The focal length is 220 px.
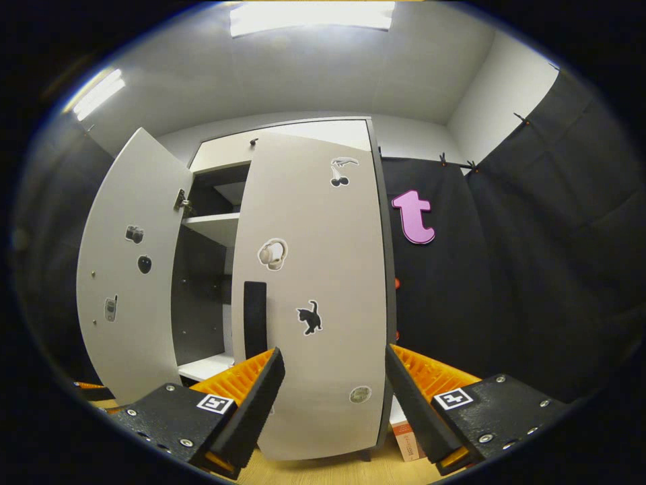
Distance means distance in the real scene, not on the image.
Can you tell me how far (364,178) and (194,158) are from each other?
1.665 feet

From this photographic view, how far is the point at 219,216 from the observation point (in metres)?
0.47

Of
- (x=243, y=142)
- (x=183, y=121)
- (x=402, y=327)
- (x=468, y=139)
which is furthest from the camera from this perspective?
(x=183, y=121)

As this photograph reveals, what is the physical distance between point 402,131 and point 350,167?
5.264 ft

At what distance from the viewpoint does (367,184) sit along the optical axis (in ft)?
1.43

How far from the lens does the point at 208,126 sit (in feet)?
5.58

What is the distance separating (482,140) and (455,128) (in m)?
0.47

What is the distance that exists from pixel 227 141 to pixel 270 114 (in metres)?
1.60

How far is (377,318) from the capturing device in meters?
0.34

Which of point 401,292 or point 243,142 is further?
point 401,292

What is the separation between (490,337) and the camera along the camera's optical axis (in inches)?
25.21

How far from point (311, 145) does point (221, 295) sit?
603 millimetres

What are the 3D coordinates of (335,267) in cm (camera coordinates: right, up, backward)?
(2.2, -5.1, -37.9)

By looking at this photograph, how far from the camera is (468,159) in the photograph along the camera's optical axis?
4.403 ft

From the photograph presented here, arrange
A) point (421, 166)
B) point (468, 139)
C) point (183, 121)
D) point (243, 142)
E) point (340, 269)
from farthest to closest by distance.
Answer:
point (183, 121) → point (468, 139) → point (421, 166) → point (243, 142) → point (340, 269)

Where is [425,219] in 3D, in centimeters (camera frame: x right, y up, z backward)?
(46.1, 11.8, -88.5)

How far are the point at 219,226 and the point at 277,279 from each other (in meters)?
0.27

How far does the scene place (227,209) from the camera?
71.1 centimetres

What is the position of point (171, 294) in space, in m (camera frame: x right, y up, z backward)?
(-0.380, -0.142, -0.427)

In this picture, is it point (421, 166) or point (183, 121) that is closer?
point (421, 166)

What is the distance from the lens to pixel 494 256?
2.432 feet

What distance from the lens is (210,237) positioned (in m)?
0.61

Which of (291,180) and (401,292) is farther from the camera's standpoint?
(401,292)
